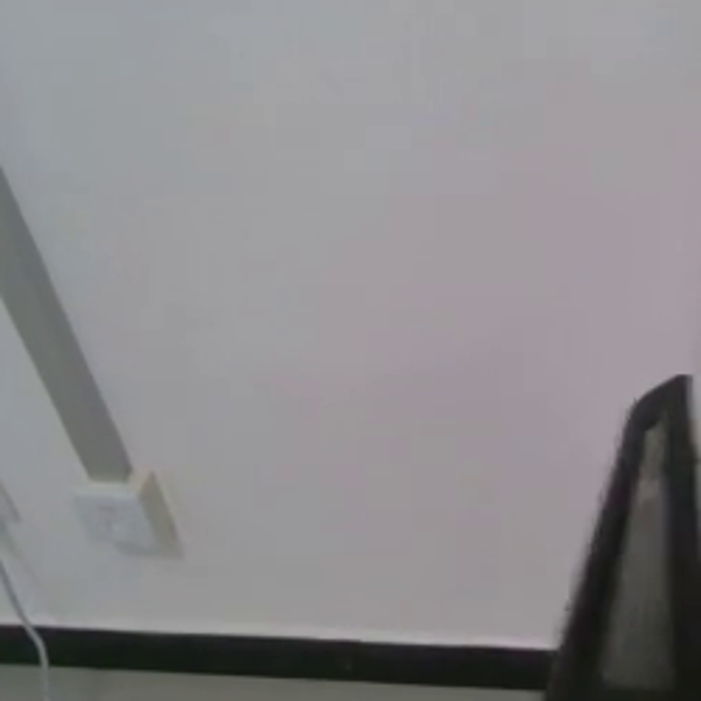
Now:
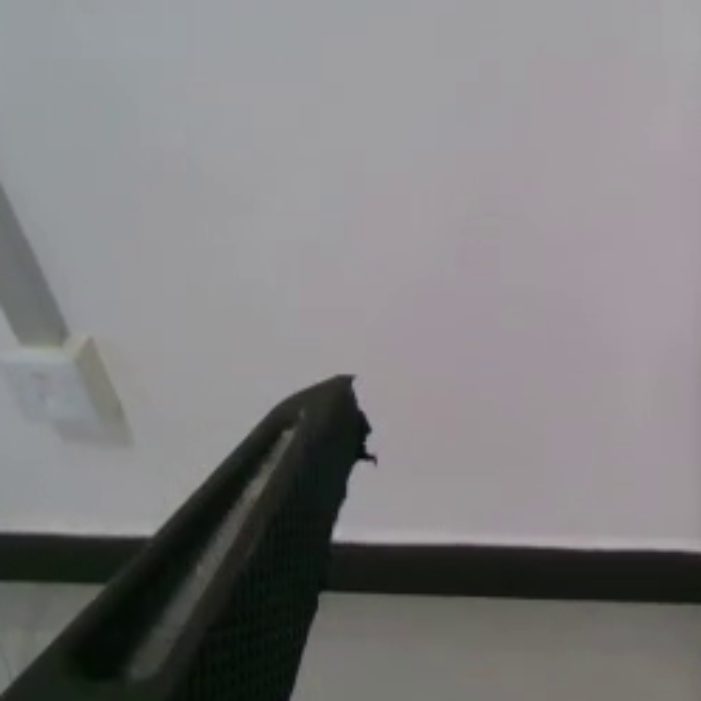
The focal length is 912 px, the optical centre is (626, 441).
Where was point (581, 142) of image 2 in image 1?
[589, 332]
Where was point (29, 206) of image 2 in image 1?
[102, 372]
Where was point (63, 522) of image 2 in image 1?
[118, 617]
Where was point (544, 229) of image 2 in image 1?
[556, 398]
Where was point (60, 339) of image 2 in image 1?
[125, 475]
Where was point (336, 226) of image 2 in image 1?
[373, 392]
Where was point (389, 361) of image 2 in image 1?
[417, 496]
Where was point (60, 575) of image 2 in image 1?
[113, 663]
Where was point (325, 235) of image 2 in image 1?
[363, 398]
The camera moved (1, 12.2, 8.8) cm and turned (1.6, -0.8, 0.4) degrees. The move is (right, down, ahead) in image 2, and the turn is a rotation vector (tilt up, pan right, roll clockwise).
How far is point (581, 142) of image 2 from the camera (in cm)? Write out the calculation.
Match in image 1: (589, 332)
Lens distortion: small
Corrected for the turn = (589, 332) rotated by (-1.6, 0.8, -0.4) degrees = (601, 358)
Shift in y = 358 − 142 = 216 px
Pixels from centre = 358 − 441 = -83 px
Depth = (focal length × move down − pixels from centre × move ahead) ÷ shift = (912 × 12.2 − (-83) × 8.8) ÷ 216 = (11126.4 − (-730.4)) ÷ 216 = 11856.8 ÷ 216 = 54.9 cm
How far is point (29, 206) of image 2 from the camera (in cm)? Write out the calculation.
Match in image 1: (102, 372)
Lens distortion: small
Corrected for the turn = (102, 372) rotated by (-1.6, 0.8, -0.4) degrees = (119, 402)
Shift in y = 402 − 206 = 196 px
Pixels from centre = 402 − 441 = -39 px
Depth = (focal length × move down − pixels from centre × move ahead) ÷ shift = (912 × 12.2 − (-39) × 8.8) ÷ 196 = (11126.4 − (-343.2)) ÷ 196 = 11469.6 ÷ 196 = 58.5 cm
